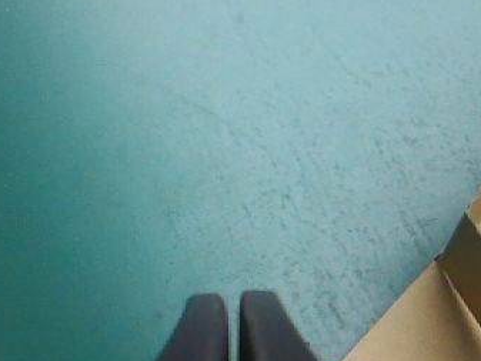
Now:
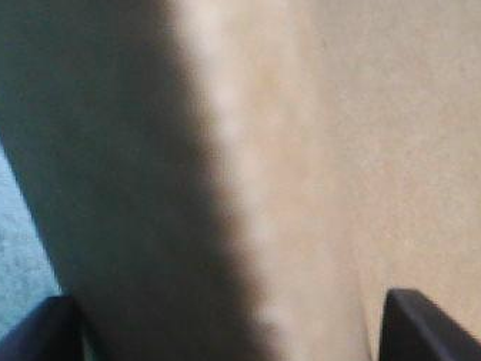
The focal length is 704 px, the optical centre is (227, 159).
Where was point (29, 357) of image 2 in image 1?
on the gripper
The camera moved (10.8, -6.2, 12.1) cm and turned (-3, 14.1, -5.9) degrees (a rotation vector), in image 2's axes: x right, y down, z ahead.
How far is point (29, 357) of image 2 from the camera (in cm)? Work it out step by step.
Same point in image 1: it moves with the camera, so can't triangulate
Estimated depth ≈ 9.3 cm
